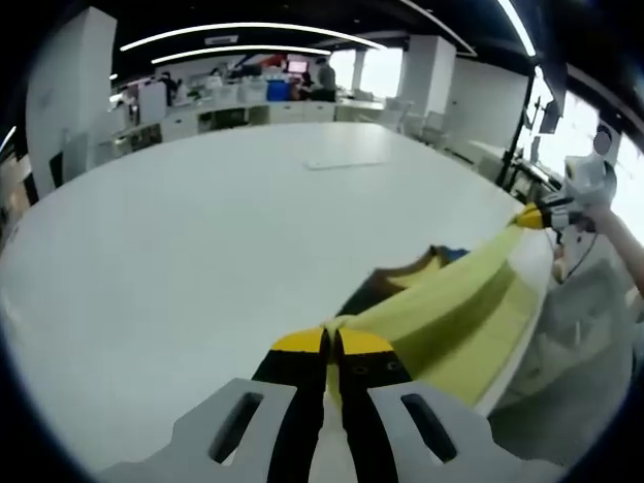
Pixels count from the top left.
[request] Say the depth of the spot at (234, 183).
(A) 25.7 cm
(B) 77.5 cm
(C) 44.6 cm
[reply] C
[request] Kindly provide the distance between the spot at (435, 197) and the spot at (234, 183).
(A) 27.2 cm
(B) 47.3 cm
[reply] B
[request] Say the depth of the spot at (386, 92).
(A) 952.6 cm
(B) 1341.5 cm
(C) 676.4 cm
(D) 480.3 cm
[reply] D
